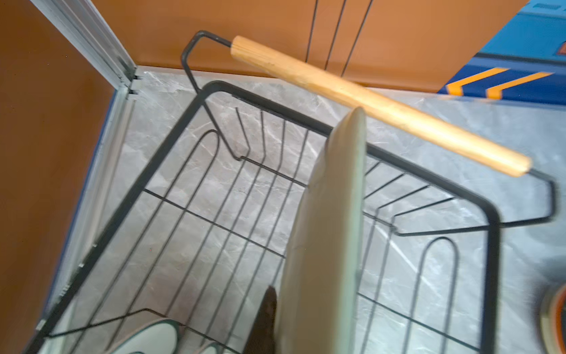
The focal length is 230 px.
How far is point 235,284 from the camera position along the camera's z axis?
31.9cm

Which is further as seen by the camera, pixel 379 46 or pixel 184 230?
pixel 379 46

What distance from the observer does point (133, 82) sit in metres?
0.419

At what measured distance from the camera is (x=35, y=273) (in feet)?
1.050

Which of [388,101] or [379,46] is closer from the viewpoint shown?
[388,101]

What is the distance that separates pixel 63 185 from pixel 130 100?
0.159 metres

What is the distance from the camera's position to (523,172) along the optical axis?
0.547 feet

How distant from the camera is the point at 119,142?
0.371 meters

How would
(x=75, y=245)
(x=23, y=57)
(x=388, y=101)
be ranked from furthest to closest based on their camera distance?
(x=75, y=245), (x=23, y=57), (x=388, y=101)

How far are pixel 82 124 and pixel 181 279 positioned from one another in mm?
288

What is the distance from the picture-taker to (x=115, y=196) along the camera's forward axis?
34.5 centimetres

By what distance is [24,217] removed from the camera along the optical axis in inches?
11.80

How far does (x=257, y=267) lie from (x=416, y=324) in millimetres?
234

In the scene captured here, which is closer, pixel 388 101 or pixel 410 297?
pixel 388 101

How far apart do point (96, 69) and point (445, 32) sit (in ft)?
1.868

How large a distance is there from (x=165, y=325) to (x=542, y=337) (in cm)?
49.9

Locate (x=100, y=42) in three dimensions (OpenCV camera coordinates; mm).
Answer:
(-290, -200, 363)

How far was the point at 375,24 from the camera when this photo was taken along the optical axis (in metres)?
0.328

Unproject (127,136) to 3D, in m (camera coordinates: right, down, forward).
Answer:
(-0.251, -0.062, 0.372)

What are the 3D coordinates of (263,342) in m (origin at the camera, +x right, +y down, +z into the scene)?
(-0.005, 0.044, 0.066)

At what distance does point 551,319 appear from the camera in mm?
299

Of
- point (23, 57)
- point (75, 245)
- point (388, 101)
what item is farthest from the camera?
point (75, 245)

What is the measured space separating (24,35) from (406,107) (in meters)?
0.441
